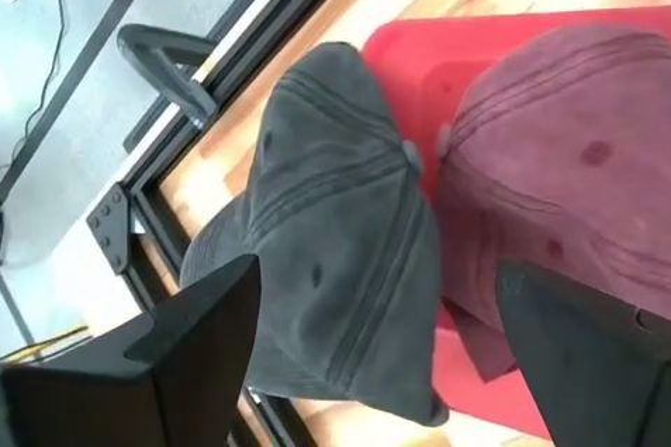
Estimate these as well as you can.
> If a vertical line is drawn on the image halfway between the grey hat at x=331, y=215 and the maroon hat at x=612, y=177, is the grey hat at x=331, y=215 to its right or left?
Left.
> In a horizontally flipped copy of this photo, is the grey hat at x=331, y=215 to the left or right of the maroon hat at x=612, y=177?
Right.
